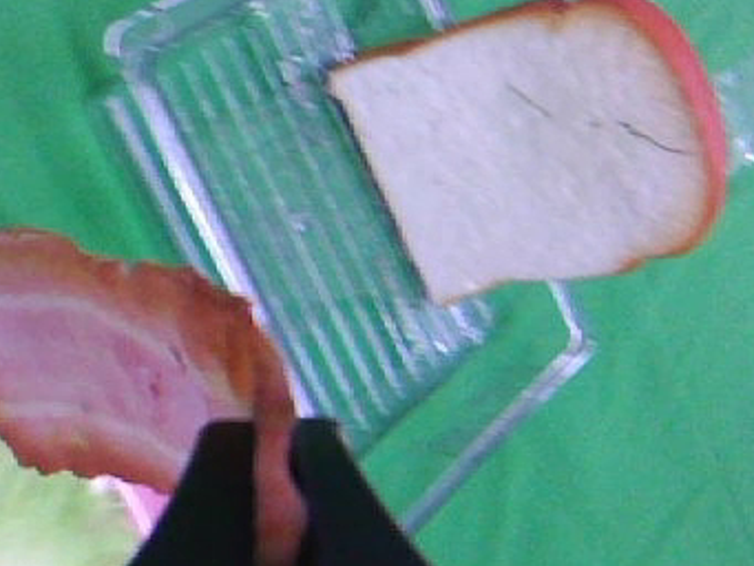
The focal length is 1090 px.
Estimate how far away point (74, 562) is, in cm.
31.4
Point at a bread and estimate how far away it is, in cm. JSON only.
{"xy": [542, 142], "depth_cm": 37.8}
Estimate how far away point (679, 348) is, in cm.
54.4
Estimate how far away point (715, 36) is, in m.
0.596
